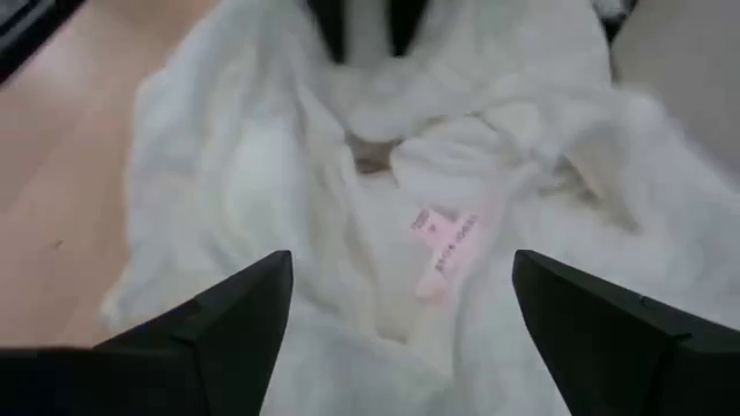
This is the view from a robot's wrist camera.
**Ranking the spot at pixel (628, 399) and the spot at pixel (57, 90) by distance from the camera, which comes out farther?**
The spot at pixel (57, 90)

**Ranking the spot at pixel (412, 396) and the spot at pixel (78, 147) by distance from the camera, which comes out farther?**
The spot at pixel (78, 147)

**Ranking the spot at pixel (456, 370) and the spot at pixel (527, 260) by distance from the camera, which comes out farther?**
The spot at pixel (456, 370)

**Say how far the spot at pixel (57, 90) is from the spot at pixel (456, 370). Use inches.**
10.0 inches

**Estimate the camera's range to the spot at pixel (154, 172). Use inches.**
7.3 inches

